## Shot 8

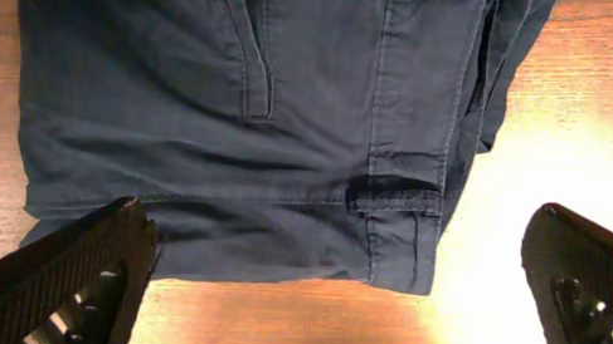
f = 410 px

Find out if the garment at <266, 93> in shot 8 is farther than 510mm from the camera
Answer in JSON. {"value": false}
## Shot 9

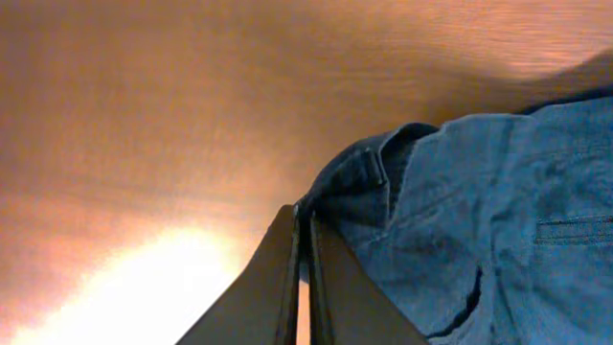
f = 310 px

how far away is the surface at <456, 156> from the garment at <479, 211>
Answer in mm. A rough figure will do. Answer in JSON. {"value_mm": 60}
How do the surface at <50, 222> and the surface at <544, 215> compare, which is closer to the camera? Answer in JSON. {"value": "surface at <544, 215>"}
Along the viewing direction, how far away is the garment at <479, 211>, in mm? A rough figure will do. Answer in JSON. {"value_mm": 305}
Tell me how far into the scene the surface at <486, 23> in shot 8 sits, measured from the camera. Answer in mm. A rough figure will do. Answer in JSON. {"value_mm": 218}
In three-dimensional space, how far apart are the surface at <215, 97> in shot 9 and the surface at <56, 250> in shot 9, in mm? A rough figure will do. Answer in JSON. {"value_mm": 335}
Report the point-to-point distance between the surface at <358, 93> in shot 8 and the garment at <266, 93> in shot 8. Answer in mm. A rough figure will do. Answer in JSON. {"value_mm": 56}
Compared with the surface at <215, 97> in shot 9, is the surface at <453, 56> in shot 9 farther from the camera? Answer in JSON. {"value": false}
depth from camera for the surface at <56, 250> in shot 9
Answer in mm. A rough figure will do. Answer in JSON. {"value_mm": 450}
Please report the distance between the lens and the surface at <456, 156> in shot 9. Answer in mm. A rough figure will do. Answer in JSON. {"value_mm": 299}
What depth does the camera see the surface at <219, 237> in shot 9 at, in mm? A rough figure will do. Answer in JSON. {"value_mm": 383}
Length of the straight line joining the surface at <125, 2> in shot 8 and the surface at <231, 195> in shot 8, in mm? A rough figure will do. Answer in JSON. {"value_mm": 128}
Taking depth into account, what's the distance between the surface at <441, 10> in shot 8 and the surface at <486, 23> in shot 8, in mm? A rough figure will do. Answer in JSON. {"value_mm": 27}
